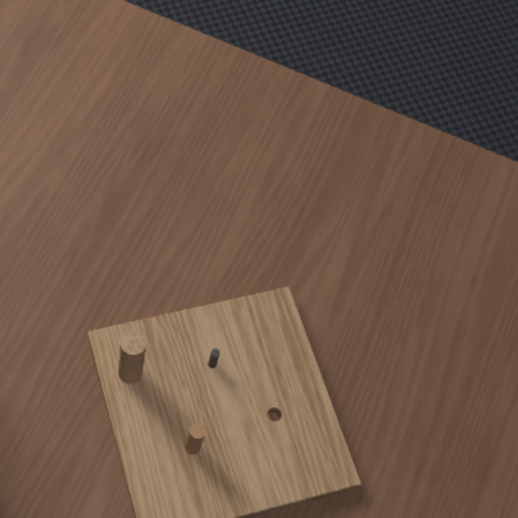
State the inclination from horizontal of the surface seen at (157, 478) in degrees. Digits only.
0
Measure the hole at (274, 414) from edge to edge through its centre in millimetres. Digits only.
8
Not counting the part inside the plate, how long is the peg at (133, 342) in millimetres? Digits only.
42
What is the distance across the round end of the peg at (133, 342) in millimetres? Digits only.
13
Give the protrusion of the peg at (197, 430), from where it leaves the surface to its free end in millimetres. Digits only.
27
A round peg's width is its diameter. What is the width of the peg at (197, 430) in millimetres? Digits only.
8
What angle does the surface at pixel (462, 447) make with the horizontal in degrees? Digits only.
0
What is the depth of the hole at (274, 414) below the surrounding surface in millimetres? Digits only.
8
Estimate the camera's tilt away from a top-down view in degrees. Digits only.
29
